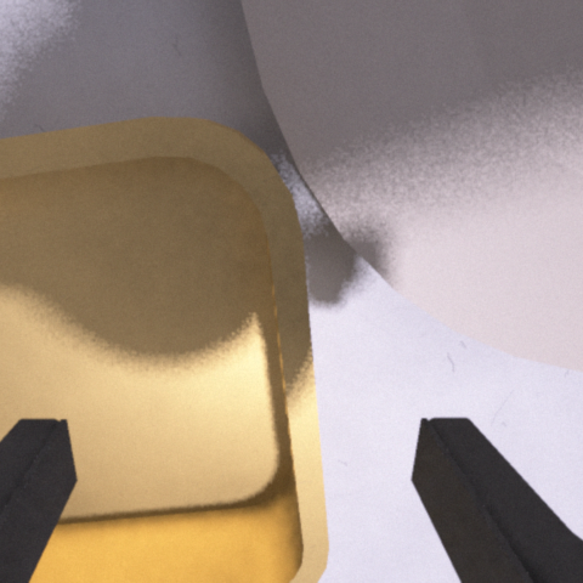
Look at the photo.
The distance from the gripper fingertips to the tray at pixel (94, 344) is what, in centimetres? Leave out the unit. 8.4
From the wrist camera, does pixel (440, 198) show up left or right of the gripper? right
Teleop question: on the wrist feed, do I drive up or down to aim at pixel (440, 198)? up
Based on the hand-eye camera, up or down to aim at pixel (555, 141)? up
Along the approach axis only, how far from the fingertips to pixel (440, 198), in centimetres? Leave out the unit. 5.5
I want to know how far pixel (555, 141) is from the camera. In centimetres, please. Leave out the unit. 12.3
